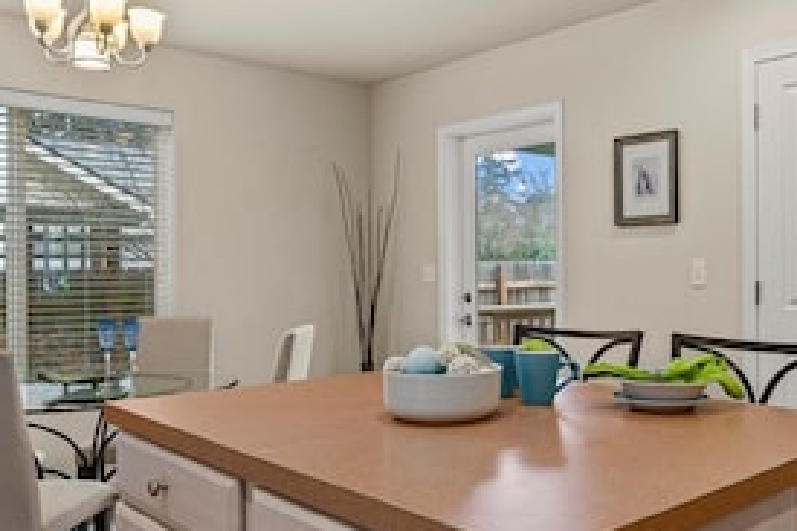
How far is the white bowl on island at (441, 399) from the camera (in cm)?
144.1
